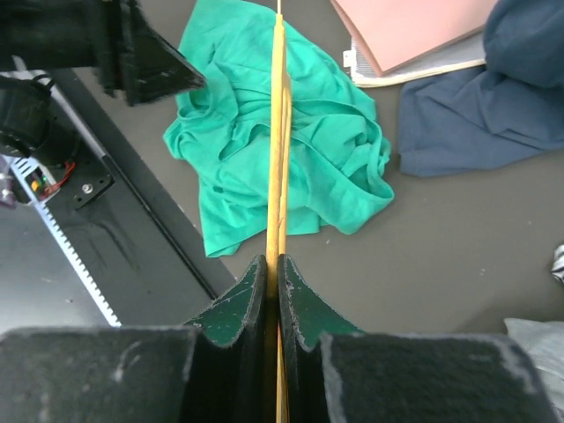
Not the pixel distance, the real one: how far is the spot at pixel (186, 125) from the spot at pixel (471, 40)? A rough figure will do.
41 cm
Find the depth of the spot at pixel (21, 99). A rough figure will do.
40 cm
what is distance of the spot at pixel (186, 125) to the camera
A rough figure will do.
47 cm
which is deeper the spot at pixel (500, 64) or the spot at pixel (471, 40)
the spot at pixel (471, 40)
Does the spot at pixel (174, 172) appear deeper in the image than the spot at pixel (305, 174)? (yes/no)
yes
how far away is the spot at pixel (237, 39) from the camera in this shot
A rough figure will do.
46 cm
